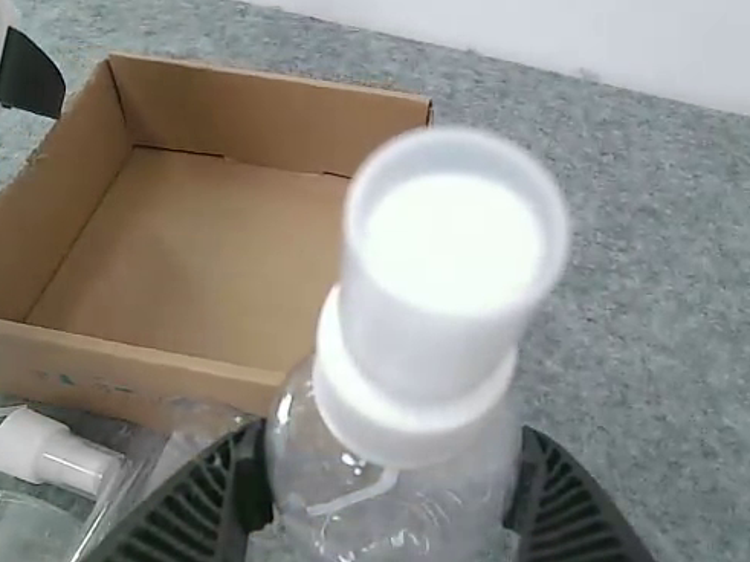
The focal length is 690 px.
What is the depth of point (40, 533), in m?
0.23
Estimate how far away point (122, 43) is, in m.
0.39
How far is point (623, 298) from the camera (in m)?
0.29
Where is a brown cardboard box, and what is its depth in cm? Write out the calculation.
Location: (147, 275)
Edges: (75, 405), (246, 72)
Apparent size = √((246 − 75)² + (405 − 72)²) = 374 px
Actual size ≈ 15.3 cm
Distance from the camera = focal length × actual size ÷ apparent size = 690 × 15.3 ÷ 374 = 28.2 cm
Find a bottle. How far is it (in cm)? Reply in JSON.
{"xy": [397, 329], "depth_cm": 6.7}
